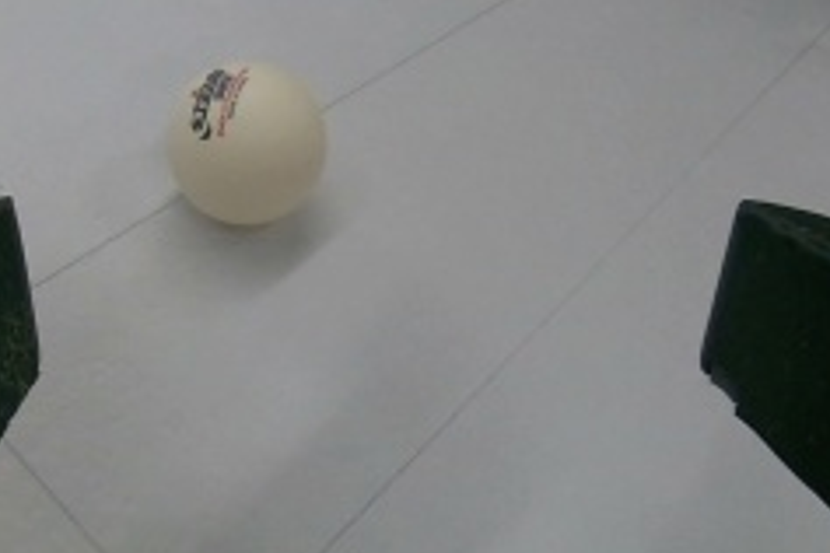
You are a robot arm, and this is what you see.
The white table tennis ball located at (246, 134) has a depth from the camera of 17 centimeters.
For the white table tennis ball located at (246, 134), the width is 4 centimeters.
